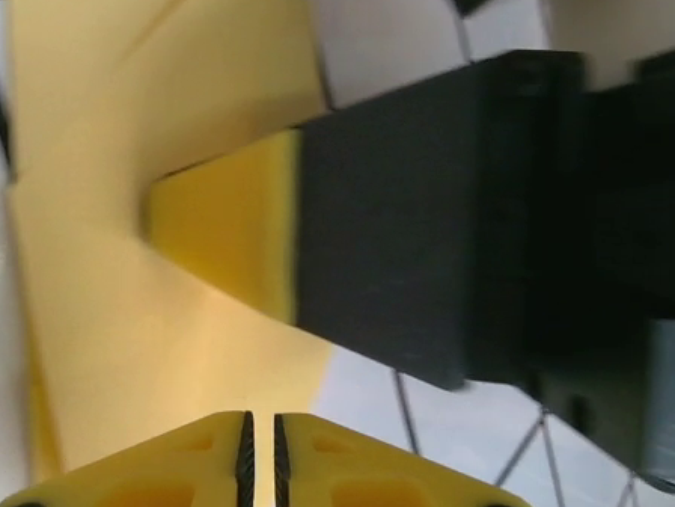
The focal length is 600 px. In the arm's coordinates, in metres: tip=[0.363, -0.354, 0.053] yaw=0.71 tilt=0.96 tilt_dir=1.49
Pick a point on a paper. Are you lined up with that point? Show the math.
Paper: pixel (124, 310)
Spot straight below the gripper: (117, 409)
Gap right in the picture ≈ 0.000 m
Gap up in the picture ≈ 0.020 m
Picture right, in the arm's axes = (cos(yaw), sin(yaw)) = (cos(0.71), sin(0.71)) = (0.758, 0.652)
Picture up, in the arm's axes = (-sin(yaw), cos(yaw)) = (-0.652, 0.758)
Move = gap right × picture right + gap up × picture up = 0.000 × (0.758, 0.652) + 0.020 × (-0.652, 0.758) = (-0.013, 0.015) m
Target = tip + move = (0.363, -0.354) + (-0.013, 0.015) = (0.350, -0.339) m
Distance to move = √((-0.013)² + 0.015²) = 0.01985 m
Lined up (within 0.02 m)? 0.01985 < 0.02, so yes
